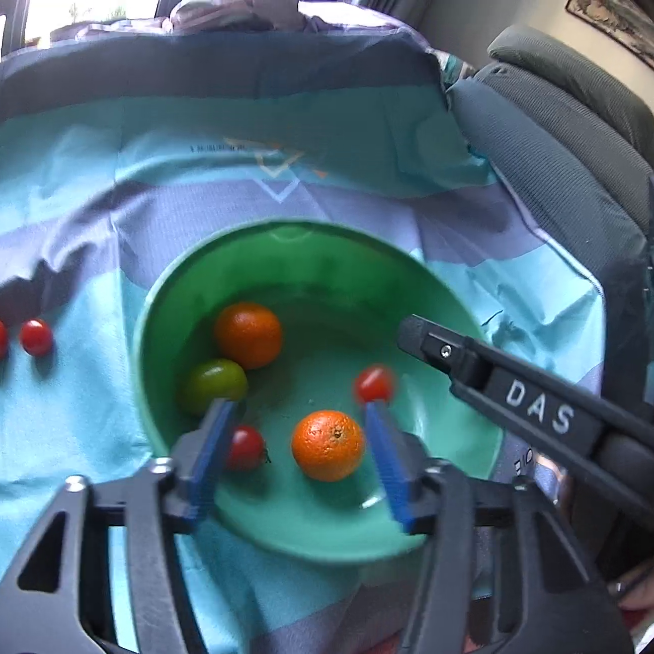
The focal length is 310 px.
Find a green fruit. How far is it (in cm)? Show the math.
Pixel: (215, 385)
Endpoints: (182, 397), (245, 373)
Apparent span = sqrt((245 - 182)**2 + (397 - 373)**2) = 67 px
Real span ~ 4.0 cm
Distance from the camera = focal length * real span / apparent span = 310 * 4.0 / 67 = 18.5 cm
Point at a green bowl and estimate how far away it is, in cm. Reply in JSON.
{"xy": [443, 312], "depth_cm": 20.5}
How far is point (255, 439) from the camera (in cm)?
16.1
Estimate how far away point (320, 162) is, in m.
0.462
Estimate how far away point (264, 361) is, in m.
0.199
